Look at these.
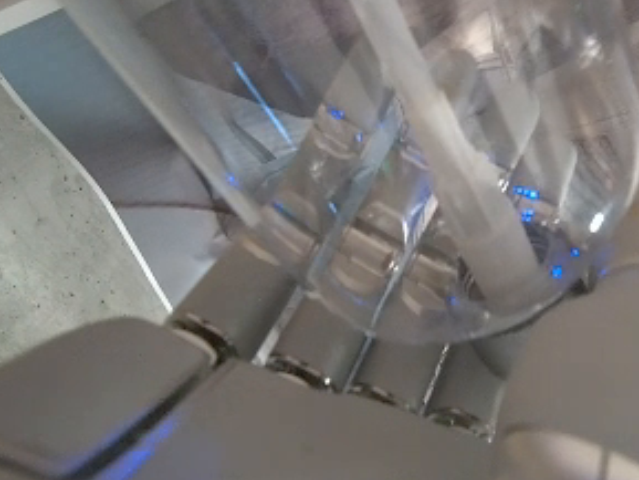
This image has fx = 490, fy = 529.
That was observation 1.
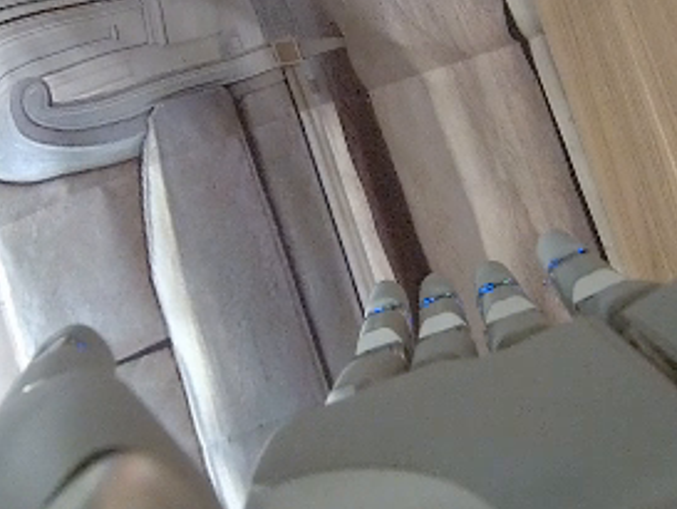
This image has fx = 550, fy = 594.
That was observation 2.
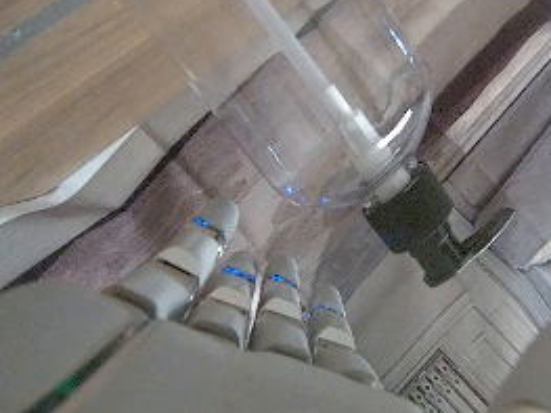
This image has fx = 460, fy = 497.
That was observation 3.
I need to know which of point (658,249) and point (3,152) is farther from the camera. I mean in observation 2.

point (3,152)

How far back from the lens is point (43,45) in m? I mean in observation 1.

0.606 m

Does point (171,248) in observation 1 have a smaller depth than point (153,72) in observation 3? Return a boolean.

false

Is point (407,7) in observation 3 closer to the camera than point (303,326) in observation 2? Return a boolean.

false

